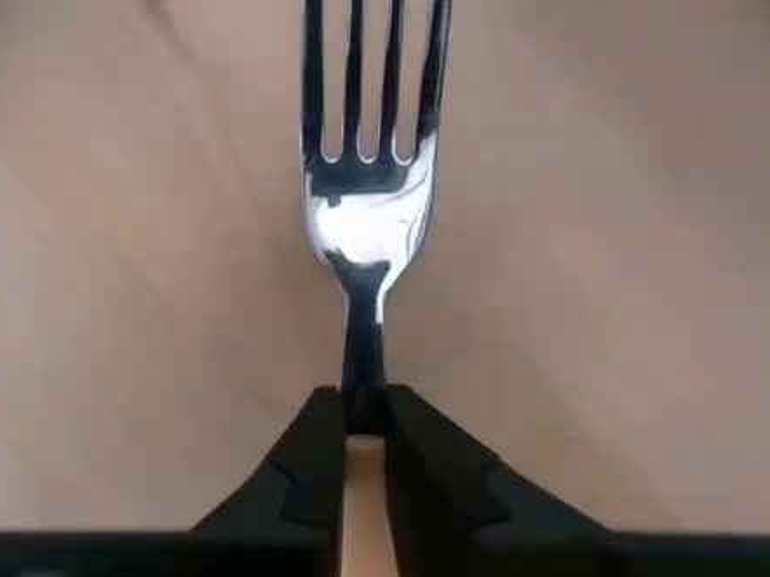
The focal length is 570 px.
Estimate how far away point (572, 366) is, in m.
0.12
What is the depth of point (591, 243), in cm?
11.4
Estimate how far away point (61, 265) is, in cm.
11.4
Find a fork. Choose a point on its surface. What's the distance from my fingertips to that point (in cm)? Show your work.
Where the fingertips would meet: at (367, 412), depth ≈ 10.9 cm
Fork: at (366, 192), depth ≈ 10.6 cm
Forward = object depth − fingertip depth = 10.6 − 10.9 = -0.3 cm
Right of the fingertips ≈ 0.0 cm
Down from the fingertips ≈ -4.2 cm
Straight-line distance = √(forward² + right² + down²) = √((-0.3)² + 0.0² + (-4.2)²) = 4.2 cm
